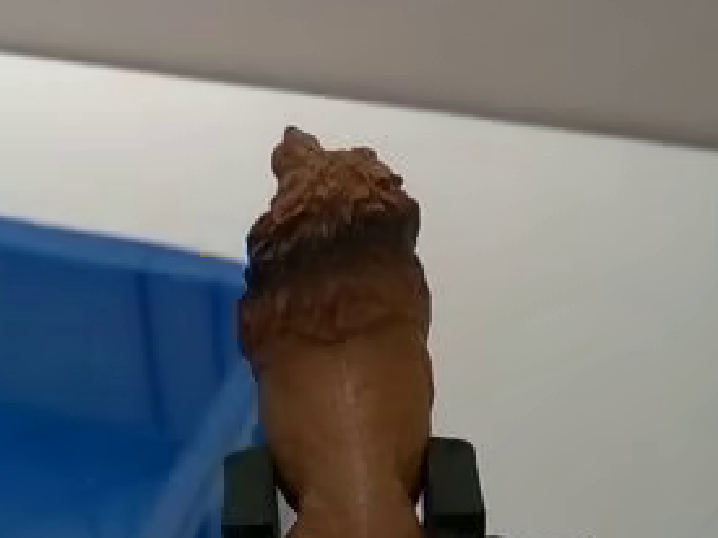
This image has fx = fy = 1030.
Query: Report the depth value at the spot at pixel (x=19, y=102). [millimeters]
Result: Its depth is about 534 mm.
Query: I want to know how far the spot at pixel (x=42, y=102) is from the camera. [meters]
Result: About 0.534 m.
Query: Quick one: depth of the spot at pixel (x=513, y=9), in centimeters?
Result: Roughly 50.9 cm.
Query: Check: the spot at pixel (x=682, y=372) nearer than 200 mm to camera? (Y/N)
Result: N.
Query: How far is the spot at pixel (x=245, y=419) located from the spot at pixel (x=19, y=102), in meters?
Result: Close to 0.336 m.
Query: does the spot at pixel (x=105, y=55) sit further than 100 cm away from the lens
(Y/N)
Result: N.
